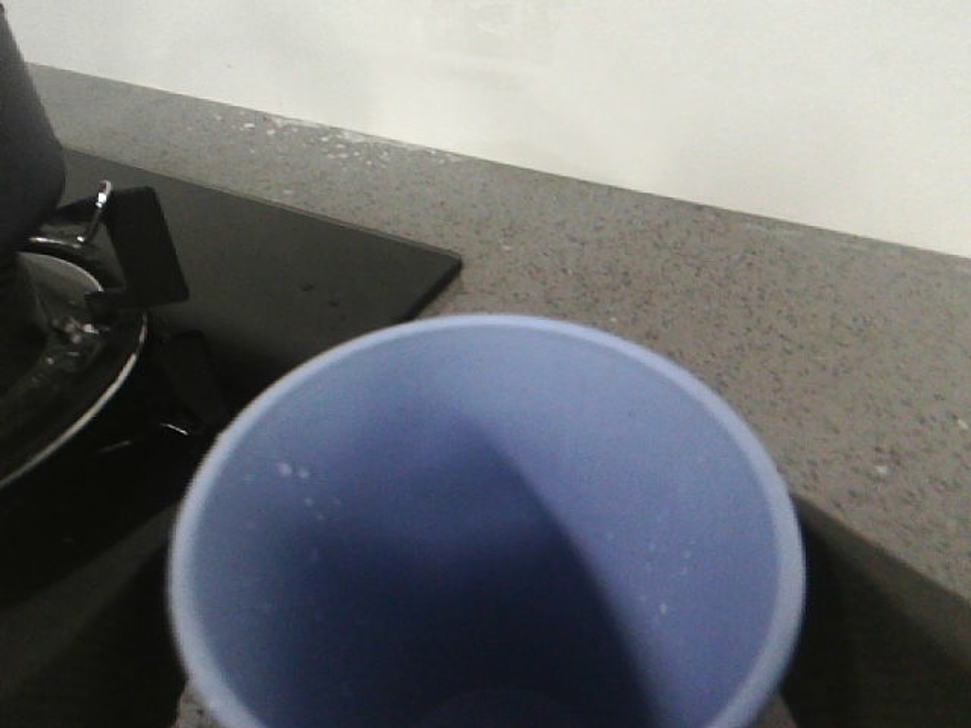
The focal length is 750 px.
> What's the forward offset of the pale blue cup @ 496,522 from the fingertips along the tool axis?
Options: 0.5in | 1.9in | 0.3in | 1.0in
1.0in
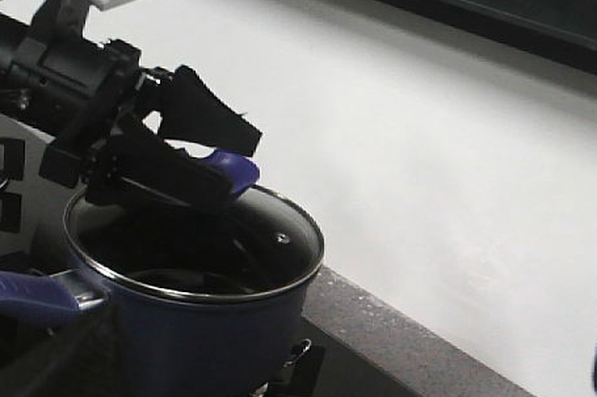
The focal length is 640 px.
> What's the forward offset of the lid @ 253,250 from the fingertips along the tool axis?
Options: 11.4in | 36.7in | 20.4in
11.4in
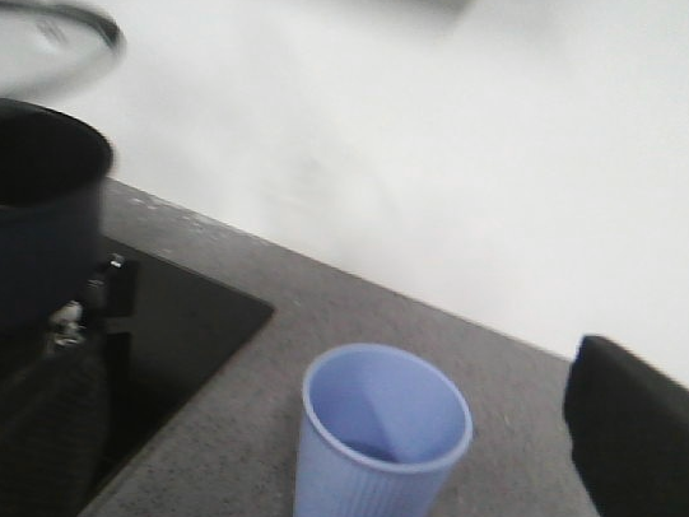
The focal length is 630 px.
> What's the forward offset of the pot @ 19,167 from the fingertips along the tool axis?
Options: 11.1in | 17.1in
11.1in
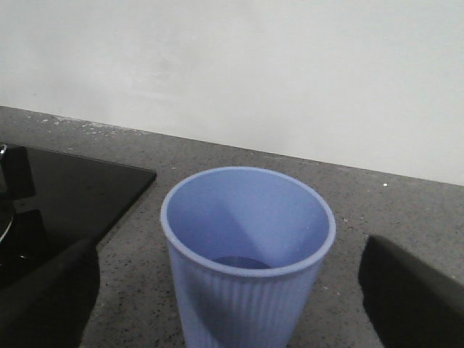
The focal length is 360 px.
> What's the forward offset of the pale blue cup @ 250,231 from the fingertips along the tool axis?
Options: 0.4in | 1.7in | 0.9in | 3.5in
3.5in
